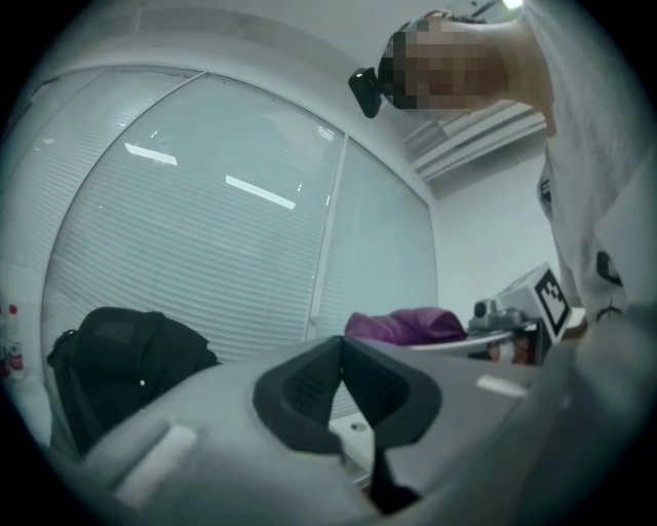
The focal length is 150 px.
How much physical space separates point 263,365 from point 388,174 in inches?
55.29

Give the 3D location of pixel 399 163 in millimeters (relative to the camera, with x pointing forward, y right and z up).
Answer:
(1316, 645, 955)

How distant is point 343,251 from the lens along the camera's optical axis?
0.72m

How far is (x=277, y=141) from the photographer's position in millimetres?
644

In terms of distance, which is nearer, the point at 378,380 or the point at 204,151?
the point at 378,380

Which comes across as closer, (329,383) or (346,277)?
(329,383)

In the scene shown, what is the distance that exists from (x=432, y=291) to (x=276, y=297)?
118.5 centimetres

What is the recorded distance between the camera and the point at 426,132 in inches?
52.81

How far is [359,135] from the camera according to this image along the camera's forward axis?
1056 millimetres

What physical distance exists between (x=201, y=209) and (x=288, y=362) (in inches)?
24.14

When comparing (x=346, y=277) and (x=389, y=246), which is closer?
(x=346, y=277)

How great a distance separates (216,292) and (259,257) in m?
0.18

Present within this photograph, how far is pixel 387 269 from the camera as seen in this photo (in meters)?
0.87

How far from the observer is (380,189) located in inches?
40.00

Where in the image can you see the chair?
(117, 359)

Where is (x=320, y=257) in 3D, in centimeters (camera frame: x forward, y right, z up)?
(64.1, -5.5, 1.5)

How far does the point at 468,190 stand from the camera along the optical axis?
132.0 cm

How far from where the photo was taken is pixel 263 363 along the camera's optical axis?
2.48 inches
